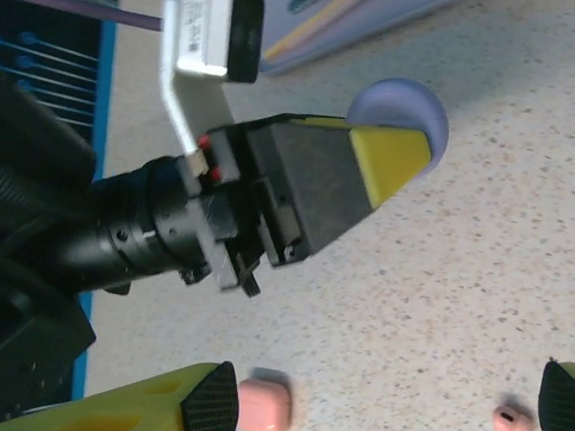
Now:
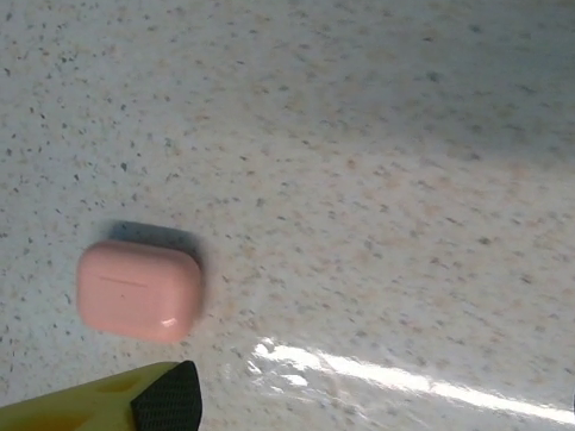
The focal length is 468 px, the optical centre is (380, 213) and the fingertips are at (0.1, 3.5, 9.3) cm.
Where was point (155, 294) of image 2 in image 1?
[263, 409]
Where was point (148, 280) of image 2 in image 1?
[260, 400]
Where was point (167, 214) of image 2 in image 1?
[275, 363]
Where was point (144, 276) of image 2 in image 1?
[259, 399]
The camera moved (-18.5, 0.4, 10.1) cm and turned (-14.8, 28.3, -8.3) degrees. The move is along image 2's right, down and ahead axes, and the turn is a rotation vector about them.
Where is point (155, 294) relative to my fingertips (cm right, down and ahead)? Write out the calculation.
Same point in image 1: (263, 409)
Lens distortion: small
With the camera's turn undone = (263, 409) rotated by (14.8, -28.3, 8.3) degrees = (-51, 272)
Disparity in x = -51 - 155 = -206 px
Pixels from centre = -51 - 380 = -431 px
Depth = (focal length * move right - pixels from centre * move ahead) / disparity = (468 * (-18.5) - (-431) * 10.1) / (-206) = (-8658 - (-4353.1)) / (-206) = -4304.9 / (-206) = 20.9 cm
Right of the camera = (x - centre x) * depth / focal length = (155 - 380) * 20.9 / 468 = -10.0 cm
Down from the camera = (y - centre y) * depth / focal length = (294 - 213) * 20.9 / 468 = 3.6 cm
From the fingertips = (right, down, depth) - fingertips = (-10.0, 3.6, 20.9) - (0.1, 3.5, 9.3) = (-10.1, 0.1, 11.6) cm
Between the fingers? no
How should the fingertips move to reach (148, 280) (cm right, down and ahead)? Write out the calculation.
Same point in image 1: (260, 400)
Lens distortion: small
With the camera's turn undone = (260, 400) rotated by (14.8, -28.3, 8.3) degrees = (-55, 262)
Disparity in x = -55 - 148 = -203 px
Pixels from centre = -55 - 380 = -435 px
Depth = (focal length * move right - pixels from centre * move ahead) / disparity = (468 * (-18.5) - (-435) * 10.1) / (-203) = (-8658 - (-4393.5)) / (-203) = -4264.5 / (-203) = 21.0 cm
Right of the camera = (x - centre x) * depth / focal length = (148 - 380) * 21.0 / 468 = -10.4 cm
Down from the camera = (y - centre y) * depth / focal length = (280 - 213) * 21.0 / 468 = 3.0 cm
From the fingertips = (right, down, depth) - fingertips = (-10.4, 3.0, 21.0) - (0.1, 3.5, 9.3) = (-10.5, -0.5, 11.7) cm
Between the fingers? no
